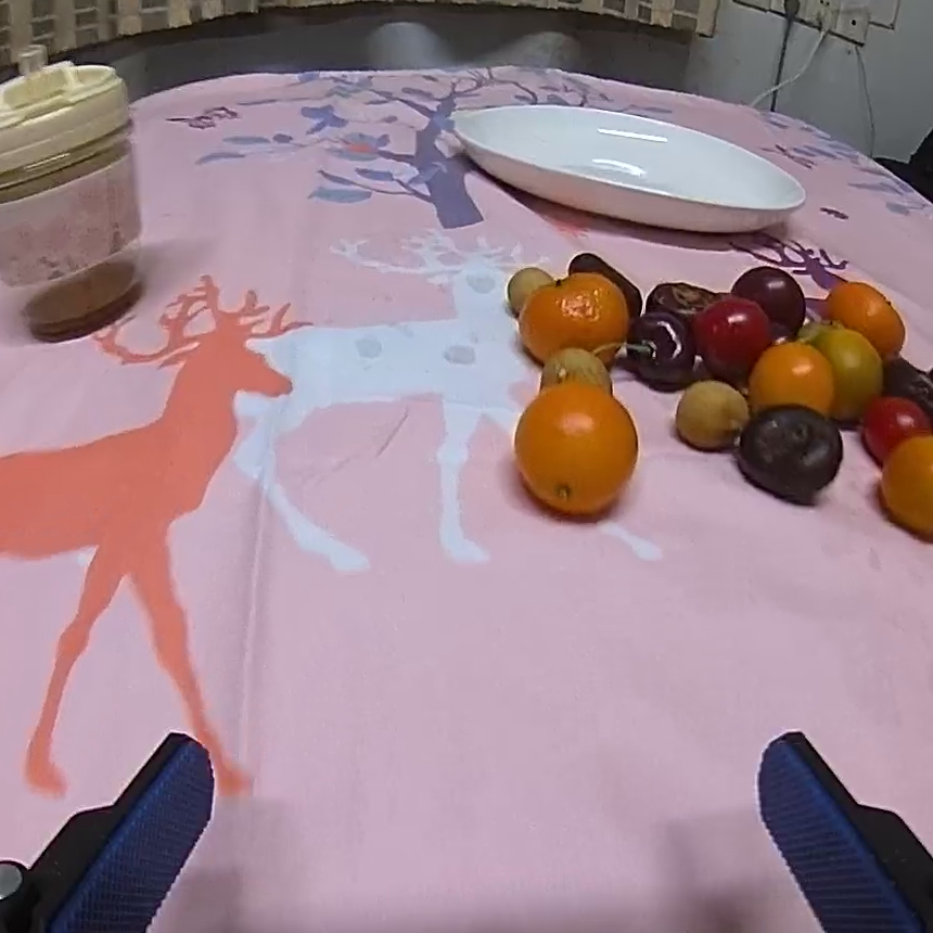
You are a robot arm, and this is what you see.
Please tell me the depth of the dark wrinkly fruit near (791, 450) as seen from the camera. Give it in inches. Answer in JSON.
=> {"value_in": 8.1}
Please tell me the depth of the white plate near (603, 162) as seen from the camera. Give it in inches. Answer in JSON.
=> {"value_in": 17.9}
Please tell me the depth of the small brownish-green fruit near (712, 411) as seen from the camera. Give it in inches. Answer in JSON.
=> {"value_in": 8.7}
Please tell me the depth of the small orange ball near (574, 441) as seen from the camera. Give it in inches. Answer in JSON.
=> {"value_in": 7.3}
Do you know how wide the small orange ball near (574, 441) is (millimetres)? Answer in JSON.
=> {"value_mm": 36}
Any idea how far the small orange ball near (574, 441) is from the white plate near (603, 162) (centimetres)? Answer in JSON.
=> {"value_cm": 39.3}
